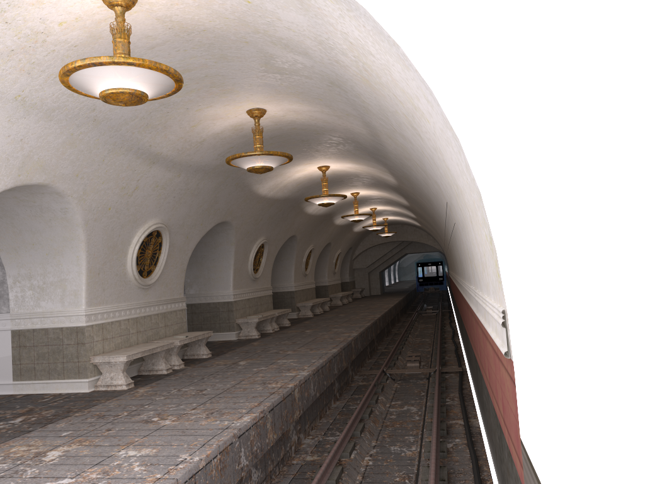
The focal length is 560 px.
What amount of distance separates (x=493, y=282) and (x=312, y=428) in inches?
250

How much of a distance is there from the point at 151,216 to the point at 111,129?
8.72 feet

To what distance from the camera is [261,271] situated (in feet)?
53.1

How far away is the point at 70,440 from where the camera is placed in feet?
18.5

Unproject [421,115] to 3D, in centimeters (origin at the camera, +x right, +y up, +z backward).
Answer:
(73, 94, -414)

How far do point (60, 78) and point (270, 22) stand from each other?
6.04ft

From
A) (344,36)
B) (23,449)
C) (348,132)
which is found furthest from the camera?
(348,132)

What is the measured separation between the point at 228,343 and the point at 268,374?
4873 millimetres

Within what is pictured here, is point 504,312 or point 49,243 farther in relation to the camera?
point 49,243

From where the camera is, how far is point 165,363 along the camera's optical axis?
31.3 ft

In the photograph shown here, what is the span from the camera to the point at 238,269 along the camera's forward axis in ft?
47.8

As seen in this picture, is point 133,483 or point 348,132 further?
point 348,132

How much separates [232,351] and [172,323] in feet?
4.88

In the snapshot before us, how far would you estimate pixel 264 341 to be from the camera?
43.7 feet

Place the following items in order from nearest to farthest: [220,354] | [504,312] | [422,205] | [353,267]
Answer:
[504,312], [220,354], [422,205], [353,267]

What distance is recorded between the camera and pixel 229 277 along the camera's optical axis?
14229mm

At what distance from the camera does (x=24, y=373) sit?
27.9ft

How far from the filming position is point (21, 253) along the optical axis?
8.43m

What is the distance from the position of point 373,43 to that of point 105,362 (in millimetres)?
6573

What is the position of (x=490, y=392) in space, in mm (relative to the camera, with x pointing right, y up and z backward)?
(1490, -1339, -4959)

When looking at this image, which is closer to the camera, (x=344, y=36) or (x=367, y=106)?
(x=344, y=36)

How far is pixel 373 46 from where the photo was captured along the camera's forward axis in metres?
3.78

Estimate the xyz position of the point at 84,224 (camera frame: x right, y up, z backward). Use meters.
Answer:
(-3.42, 0.26, -8.03)
